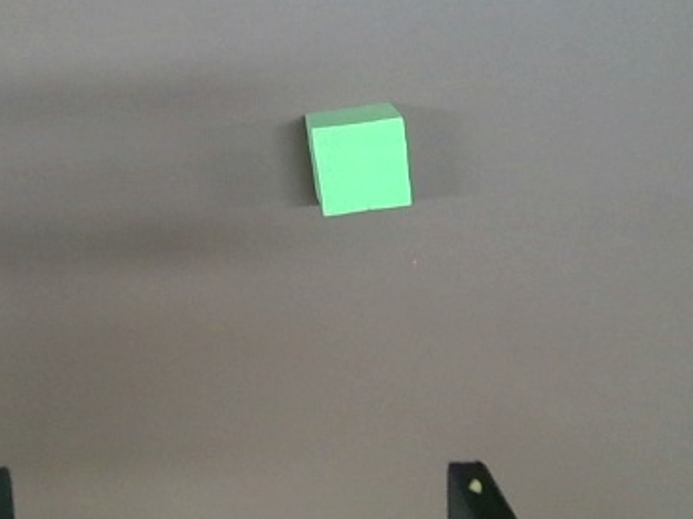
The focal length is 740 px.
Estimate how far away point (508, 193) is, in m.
0.544
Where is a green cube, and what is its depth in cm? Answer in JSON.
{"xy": [359, 157], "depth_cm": 47.8}
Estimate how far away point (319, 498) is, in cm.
62.5
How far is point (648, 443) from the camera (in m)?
0.608
